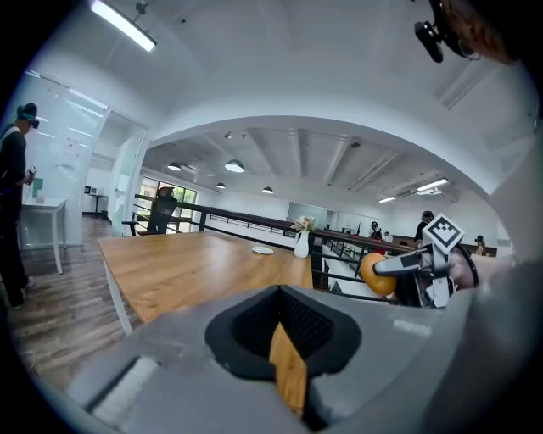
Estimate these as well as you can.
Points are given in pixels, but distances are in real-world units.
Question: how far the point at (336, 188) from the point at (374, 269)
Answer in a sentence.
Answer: The vector from the point at (336, 188) to the point at (374, 269) has a length of 648 centimeters.

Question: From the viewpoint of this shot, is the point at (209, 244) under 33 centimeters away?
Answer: no

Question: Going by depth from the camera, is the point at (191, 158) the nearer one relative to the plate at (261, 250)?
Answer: no

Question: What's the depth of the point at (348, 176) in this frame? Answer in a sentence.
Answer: In this image, the depth of the point at (348, 176) is roughly 486 centimeters.

